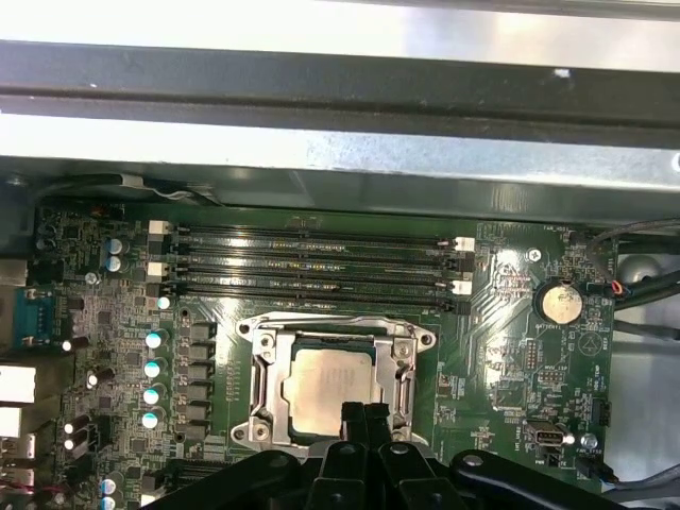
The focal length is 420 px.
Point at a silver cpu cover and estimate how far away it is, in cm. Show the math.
Position in the image: (310, 369)
Opposite edges: (251, 381), (413, 389)
Span in the image = sqrt((413 - 251)**2 + (389 - 381)**2) = 162 px
Physical span ~ 8.2 cm
Depth = focal length * physical span / span in the image = 420 * 8.2 / 162 = 21.3 cm
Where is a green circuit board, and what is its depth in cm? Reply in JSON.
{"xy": [504, 367], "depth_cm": 21.7}
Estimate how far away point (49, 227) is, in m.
0.220
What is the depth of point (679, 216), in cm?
17.2
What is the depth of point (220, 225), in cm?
21.8
